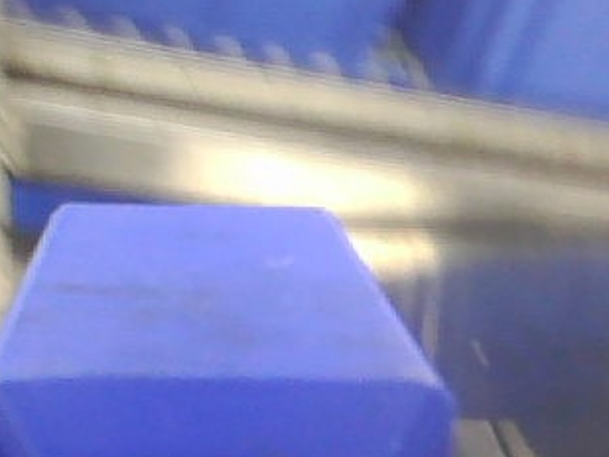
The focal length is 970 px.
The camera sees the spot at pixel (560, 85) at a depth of 26.5 inches.
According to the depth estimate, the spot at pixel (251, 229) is 5.1 inches from the camera.
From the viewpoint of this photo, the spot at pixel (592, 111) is 27.1 inches away.
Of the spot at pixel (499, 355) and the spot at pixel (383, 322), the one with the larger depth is the spot at pixel (499, 355).
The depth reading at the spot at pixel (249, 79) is 23.4 inches.
